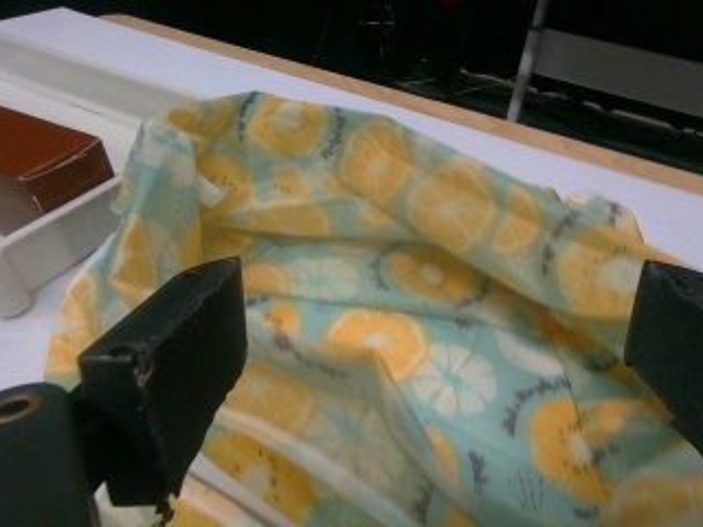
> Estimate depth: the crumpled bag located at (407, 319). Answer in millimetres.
about 256 mm
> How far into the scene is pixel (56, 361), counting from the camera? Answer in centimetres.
about 21.8 cm
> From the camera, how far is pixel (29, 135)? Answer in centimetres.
about 27.1 cm
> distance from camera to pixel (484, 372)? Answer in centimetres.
about 23.0 cm
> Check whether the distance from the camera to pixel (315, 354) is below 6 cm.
no
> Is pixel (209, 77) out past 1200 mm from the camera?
no
